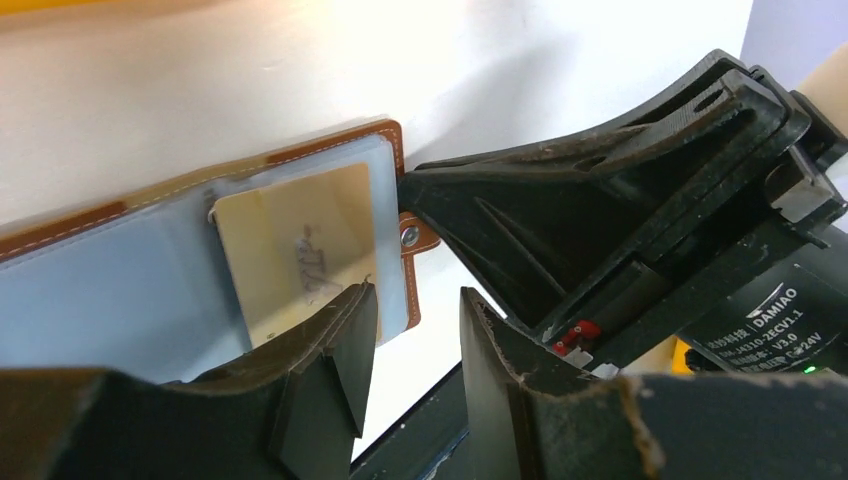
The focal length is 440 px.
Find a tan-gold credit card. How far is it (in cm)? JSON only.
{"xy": [295, 225], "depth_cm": 15.2}
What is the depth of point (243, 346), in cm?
15.6
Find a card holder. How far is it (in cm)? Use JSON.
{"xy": [119, 299], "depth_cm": 12.4}
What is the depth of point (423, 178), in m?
0.168
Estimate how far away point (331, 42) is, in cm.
15.0
